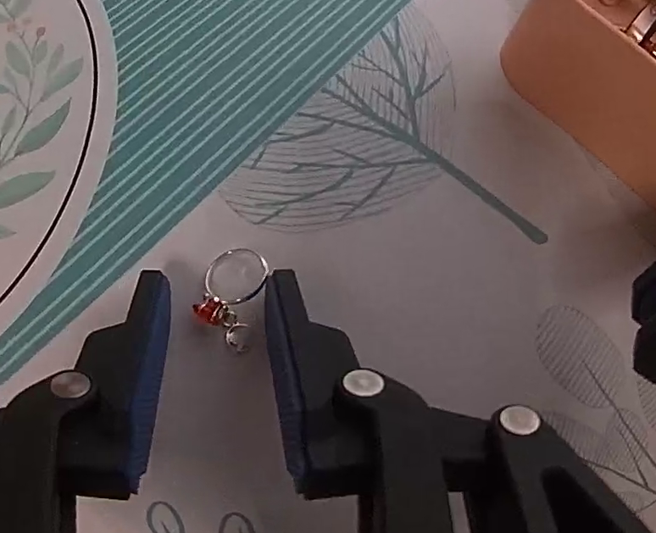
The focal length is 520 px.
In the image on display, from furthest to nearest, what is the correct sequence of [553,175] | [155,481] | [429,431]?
[553,175] > [155,481] > [429,431]

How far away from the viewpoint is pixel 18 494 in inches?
2.15

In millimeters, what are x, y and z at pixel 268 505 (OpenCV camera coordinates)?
(-12, 61, 121)

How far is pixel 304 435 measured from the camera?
0.081 metres

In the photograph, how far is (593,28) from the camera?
4.95 inches

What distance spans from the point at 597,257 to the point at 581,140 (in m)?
0.041

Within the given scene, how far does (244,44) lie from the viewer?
0.505 ft

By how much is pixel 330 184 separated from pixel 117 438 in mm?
95

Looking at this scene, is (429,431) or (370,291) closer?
(429,431)

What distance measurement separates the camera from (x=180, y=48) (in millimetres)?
150

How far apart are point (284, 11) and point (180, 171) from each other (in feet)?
0.226

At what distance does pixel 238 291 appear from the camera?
13.3cm

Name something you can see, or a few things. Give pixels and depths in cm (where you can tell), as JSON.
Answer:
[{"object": "printed tablecloth", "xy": [403, 340], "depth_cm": 13.8}, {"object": "small silver ring", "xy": [235, 280]}, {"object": "pink tray", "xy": [614, 102], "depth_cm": 14.1}]

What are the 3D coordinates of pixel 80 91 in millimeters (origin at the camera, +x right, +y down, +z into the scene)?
(-76, -52, 140)

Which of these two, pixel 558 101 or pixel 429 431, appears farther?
pixel 558 101

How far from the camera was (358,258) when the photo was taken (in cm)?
14.2

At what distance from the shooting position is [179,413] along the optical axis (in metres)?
0.123
